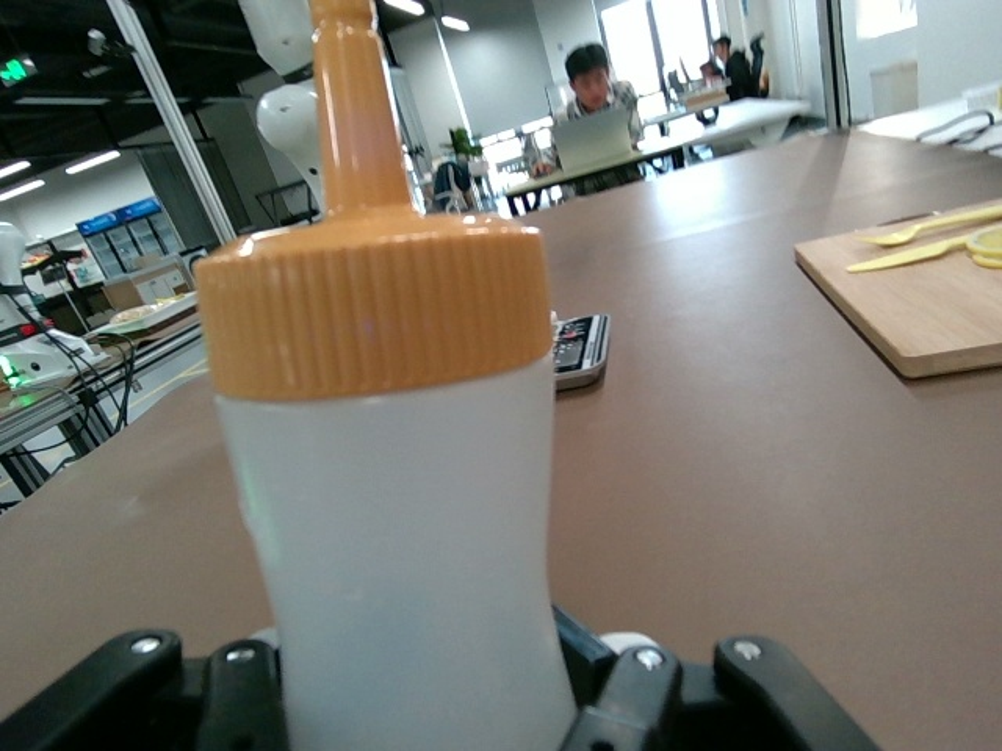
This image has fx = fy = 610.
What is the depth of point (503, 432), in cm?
7.3
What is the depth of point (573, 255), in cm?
103.4
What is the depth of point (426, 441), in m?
0.07
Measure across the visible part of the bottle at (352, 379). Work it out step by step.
Real size ≈ 4.2 cm
Endpoints: (215, 388), (551, 367)
Apparent size = sqrt((551 - 215)^2 + (388 - 367)^2) = 337 px
